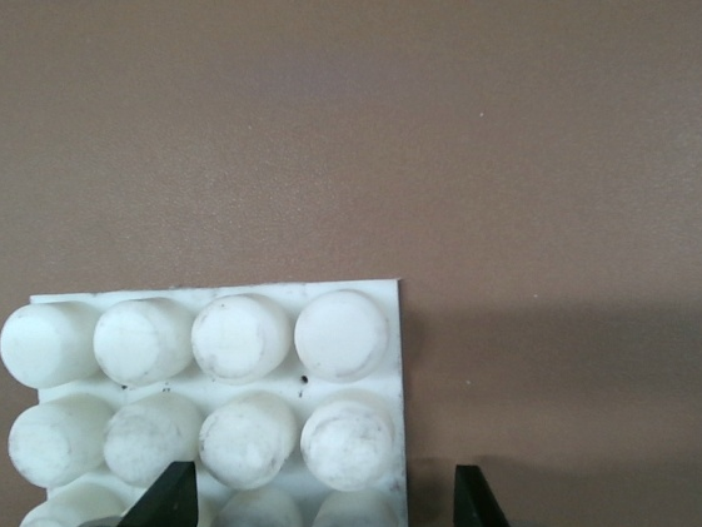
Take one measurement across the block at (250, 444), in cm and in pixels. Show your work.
Real size ≈ 12.5 cm
Edges: (10, 452), (404, 439)
Size in the image = √((404 - 10)² + (452 - 439)²) = 394 px
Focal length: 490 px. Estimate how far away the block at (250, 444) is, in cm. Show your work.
Distance from the camera = focal length · real size / size in the image = 490 · 12.5 / 394 = 15.5 cm
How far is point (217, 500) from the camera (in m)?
0.17
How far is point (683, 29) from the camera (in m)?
0.14
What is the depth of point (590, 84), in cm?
14.8
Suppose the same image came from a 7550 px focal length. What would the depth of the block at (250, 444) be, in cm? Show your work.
Distance from the camera = focal length · real size / size in the image = 7550 · 12.5 / 394 = 239.5 cm
